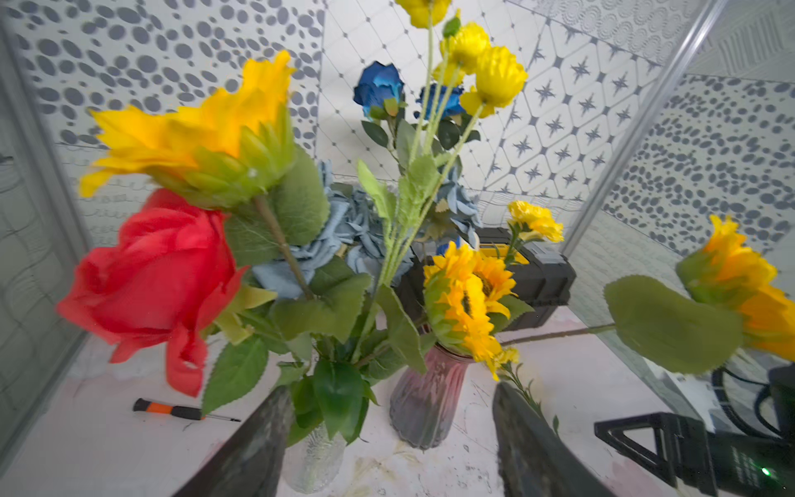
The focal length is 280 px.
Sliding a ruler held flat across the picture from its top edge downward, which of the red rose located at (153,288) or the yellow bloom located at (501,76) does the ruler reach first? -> the yellow bloom
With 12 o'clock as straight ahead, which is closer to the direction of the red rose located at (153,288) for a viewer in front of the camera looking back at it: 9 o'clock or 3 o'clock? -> 3 o'clock
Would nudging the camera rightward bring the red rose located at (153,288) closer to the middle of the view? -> no
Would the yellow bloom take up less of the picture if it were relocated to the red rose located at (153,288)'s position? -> no
